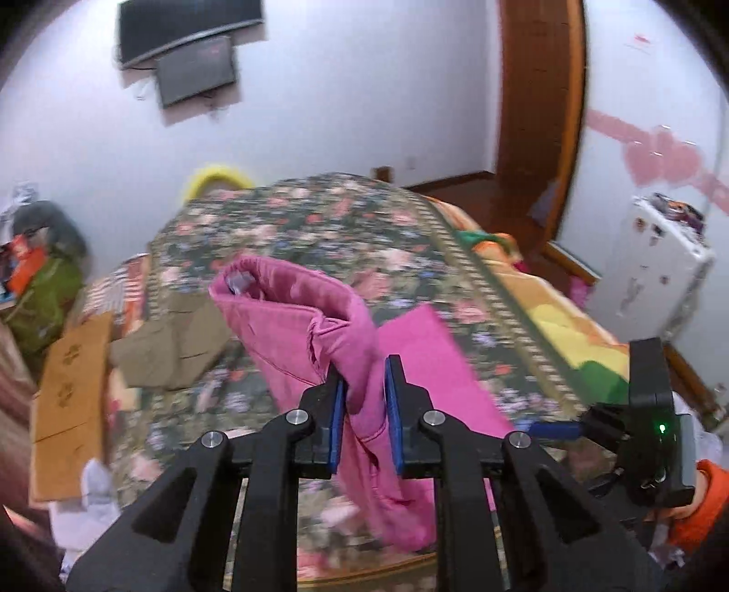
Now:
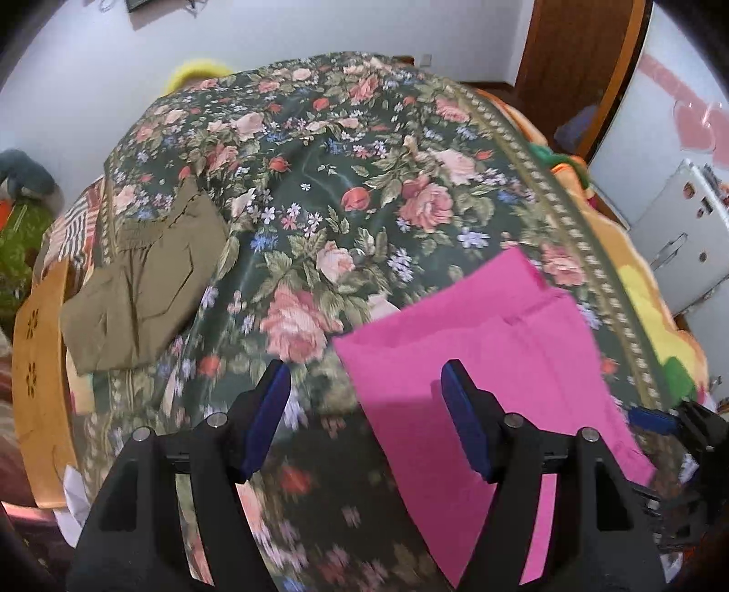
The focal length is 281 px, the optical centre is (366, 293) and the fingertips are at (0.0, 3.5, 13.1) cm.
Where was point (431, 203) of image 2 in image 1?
[376, 284]
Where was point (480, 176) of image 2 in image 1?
[412, 263]
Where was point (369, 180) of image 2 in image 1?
[337, 273]
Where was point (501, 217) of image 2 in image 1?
[422, 288]
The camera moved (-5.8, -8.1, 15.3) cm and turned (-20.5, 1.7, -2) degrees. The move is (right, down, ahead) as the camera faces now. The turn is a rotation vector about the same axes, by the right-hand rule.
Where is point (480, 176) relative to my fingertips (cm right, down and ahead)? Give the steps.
In image 1: (412, 263)
Lens distortion: too large to triangulate
Depth ≈ 27.8 cm
Right of the camera ≈ 12.9 cm
Down from the camera ≈ -13.3 cm
Offset = (right, down, depth) − fingertips = (12.9, -13.3, 27.8) − (0.0, 3.5, 13.1) = (12.9, -16.8, 14.7) cm
Between the fingers? no
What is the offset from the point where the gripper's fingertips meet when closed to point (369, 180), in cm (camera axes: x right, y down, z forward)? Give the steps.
In image 1: (337, 273)
Lens distortion: small
Without the rotation = (337, 273) rotated by (20.5, -1.7, 2) degrees = (328, 163)
Shift in x = 328 − 369 = -41 px
Pixels from centre = 328 − 366 = -38 px
Depth = (focal length × move right − pixels from centre × move ahead) ÷ shift = (281 × (-5.8) − (-38) × 15.3) ÷ (-41) = (-1629.8 − (-581.4)) ÷ (-41) = -1048.4 ÷ (-41) = 25.6 cm
Right of the camera ≈ 0.3 cm
Down from the camera ≈ -11.0 cm
Offset = (right, down, depth) − fingertips = (0.3, -11.0, 25.6) − (0.0, 3.5, 13.1) = (0.3, -14.5, 12.5) cm
Between the fingers? no
